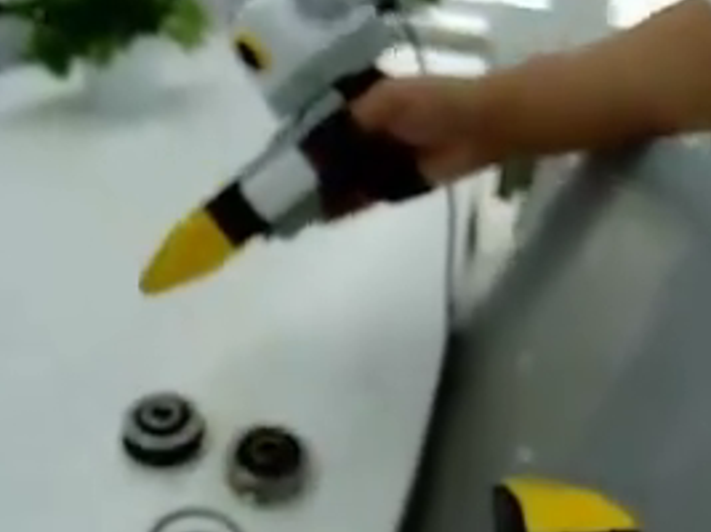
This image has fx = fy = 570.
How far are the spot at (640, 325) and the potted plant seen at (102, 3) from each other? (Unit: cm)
About 84.6 cm.
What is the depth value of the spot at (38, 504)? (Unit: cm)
About 22.8 cm.
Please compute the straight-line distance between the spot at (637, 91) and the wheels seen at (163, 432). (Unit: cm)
About 31.3 cm.
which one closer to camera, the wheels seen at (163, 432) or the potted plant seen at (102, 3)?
The wheels.
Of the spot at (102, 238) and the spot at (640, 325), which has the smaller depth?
The spot at (640, 325).
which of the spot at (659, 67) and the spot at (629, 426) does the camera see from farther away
The spot at (659, 67).
